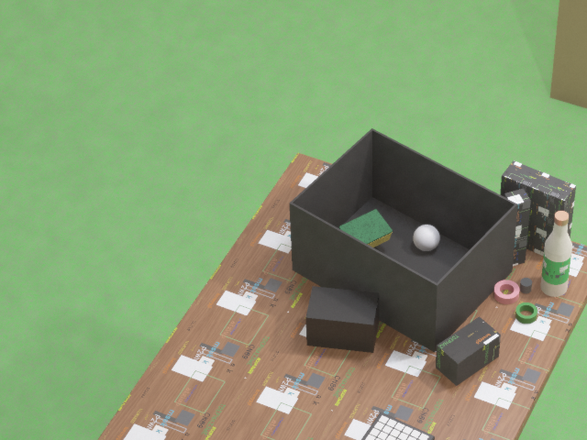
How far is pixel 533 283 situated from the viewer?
4.092 metres

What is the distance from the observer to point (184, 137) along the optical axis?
5742 millimetres

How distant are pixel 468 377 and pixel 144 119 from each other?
7.167 feet

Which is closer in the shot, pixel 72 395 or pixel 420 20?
pixel 72 395

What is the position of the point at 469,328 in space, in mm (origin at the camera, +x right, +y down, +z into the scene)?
(378, 234, 3906)

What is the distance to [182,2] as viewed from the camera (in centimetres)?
620.8

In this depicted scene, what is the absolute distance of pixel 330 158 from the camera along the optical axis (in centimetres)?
565.9

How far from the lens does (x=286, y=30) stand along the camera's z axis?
6.088m

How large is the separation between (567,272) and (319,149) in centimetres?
177.9

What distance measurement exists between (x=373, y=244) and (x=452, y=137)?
65.23 inches

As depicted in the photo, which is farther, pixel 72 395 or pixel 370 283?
pixel 72 395

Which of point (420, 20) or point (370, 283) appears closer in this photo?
point (370, 283)

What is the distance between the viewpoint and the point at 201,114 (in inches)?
228.99

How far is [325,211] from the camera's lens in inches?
162.58

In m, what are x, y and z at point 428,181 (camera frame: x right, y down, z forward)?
(0.307, -0.086, 4.114)

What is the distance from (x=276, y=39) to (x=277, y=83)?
0.220 metres

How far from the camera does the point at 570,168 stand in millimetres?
5596
